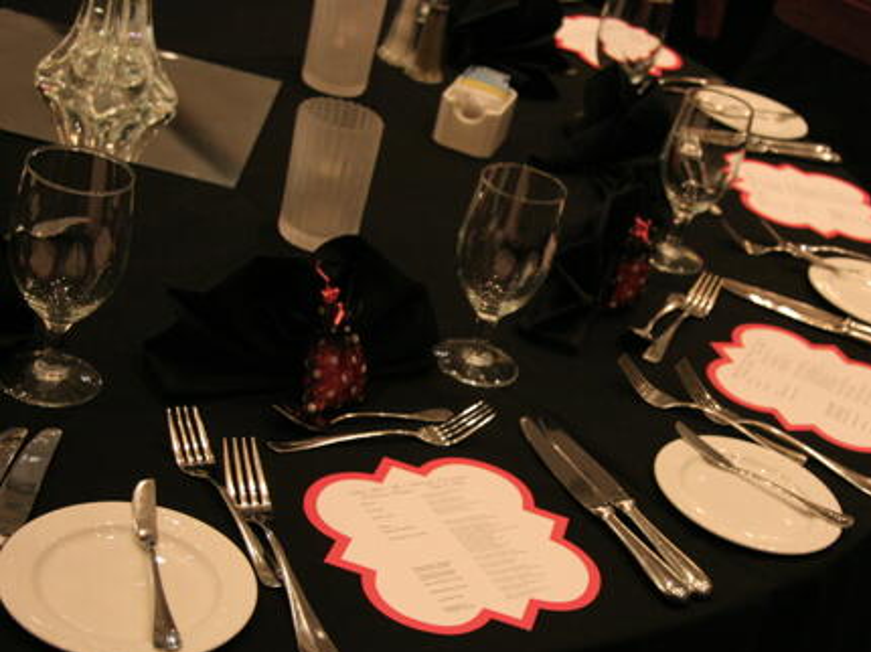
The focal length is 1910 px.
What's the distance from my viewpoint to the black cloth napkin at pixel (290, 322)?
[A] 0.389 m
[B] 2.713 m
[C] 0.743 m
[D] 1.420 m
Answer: D
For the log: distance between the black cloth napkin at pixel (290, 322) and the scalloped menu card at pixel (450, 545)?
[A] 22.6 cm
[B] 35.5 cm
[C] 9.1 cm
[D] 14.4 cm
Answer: A
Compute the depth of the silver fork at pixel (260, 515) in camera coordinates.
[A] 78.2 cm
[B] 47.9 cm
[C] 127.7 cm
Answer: C
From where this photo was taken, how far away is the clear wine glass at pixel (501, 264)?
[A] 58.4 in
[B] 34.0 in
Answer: A
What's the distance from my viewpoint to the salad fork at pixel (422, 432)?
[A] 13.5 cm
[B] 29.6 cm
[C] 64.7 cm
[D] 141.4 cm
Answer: D
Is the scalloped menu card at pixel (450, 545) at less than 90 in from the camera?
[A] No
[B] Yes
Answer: B
